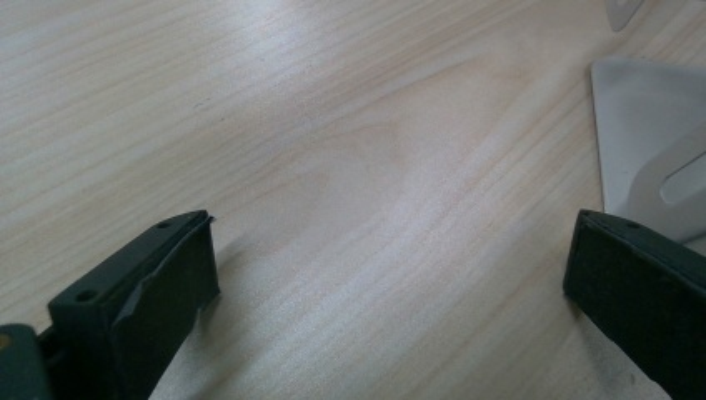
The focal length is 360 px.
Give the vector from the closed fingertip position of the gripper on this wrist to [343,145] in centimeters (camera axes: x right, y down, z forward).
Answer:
(-1.3, -2.6, 0.8)

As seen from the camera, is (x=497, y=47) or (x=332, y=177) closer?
(x=332, y=177)

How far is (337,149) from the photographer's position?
0.397 ft

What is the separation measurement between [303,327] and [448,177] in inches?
2.50

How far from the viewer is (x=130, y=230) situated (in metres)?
0.108

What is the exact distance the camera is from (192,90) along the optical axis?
0.132 metres

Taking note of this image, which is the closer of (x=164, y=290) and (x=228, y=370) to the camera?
(x=164, y=290)

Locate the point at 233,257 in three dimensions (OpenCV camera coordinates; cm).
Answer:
(-3.4, 1.6, 10.4)

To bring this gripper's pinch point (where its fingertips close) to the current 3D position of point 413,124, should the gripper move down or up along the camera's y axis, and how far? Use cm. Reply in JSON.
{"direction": "up", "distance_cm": 3.4}

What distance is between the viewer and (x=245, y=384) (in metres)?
0.090

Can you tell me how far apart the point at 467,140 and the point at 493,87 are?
0.027 m

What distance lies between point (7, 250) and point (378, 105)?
0.403 ft

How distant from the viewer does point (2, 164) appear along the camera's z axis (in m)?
0.118

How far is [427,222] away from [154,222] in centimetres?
8.3

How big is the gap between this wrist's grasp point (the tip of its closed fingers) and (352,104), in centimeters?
4.6

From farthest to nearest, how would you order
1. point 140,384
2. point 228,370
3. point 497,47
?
1. point 497,47
2. point 228,370
3. point 140,384

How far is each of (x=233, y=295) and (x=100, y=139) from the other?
7.5 centimetres

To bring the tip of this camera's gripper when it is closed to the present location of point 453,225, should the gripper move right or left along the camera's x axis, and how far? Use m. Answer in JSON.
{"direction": "right", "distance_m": 0.021}

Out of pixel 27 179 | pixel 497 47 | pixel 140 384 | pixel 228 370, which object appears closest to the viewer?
pixel 140 384

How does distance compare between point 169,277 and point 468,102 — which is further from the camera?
point 468,102

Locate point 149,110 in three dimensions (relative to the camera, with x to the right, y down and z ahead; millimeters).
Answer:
(-73, -32, 128)

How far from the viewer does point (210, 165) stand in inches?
4.65

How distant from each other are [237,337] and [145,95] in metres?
0.094

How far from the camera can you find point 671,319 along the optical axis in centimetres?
6.2

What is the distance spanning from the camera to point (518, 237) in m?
0.107

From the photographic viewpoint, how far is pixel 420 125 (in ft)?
0.411

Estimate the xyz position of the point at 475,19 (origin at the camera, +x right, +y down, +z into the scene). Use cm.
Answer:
(5.1, -7.5, 15.0)
